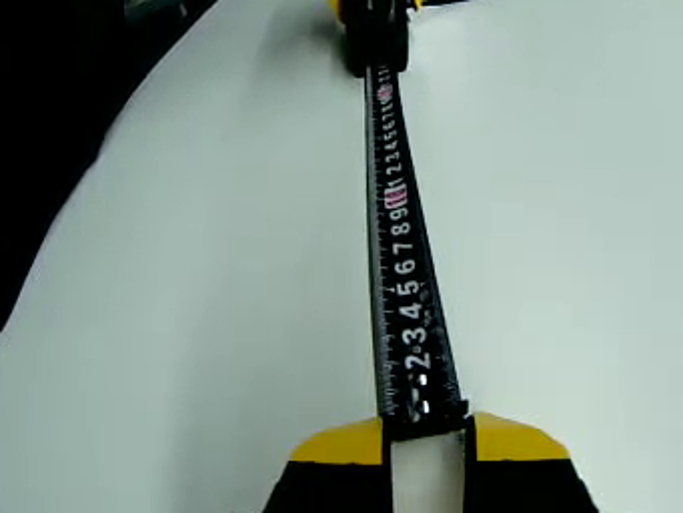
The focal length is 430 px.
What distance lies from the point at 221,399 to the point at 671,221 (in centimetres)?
20.8

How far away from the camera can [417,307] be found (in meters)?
0.146

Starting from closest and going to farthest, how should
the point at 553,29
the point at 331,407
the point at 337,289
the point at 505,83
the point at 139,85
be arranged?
the point at 331,407
the point at 337,289
the point at 505,83
the point at 553,29
the point at 139,85

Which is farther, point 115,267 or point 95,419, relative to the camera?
point 115,267

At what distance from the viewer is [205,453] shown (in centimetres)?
14.0

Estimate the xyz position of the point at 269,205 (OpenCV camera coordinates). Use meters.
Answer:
(-0.038, -0.026, 0.216)

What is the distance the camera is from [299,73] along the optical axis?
31.1cm

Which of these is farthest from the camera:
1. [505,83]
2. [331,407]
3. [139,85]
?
[139,85]

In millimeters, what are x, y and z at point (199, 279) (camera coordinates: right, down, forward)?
(-68, 12, 194)

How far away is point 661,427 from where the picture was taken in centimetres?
10.3

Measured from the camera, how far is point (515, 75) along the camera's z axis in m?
0.249

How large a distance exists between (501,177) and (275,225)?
0.112 m

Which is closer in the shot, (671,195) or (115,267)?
(671,195)

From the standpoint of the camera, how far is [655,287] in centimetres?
13.4

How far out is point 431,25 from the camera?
0.329m

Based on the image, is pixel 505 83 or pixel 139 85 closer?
pixel 505 83

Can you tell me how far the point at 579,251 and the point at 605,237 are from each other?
0.051 ft

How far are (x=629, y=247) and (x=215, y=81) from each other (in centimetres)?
34.2

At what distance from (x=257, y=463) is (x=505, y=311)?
0.106 meters

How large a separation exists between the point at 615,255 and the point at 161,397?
197 millimetres

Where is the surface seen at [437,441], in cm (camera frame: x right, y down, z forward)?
(2.8, 5.9, 12.3)

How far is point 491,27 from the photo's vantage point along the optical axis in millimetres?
307

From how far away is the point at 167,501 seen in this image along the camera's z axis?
0.130 m
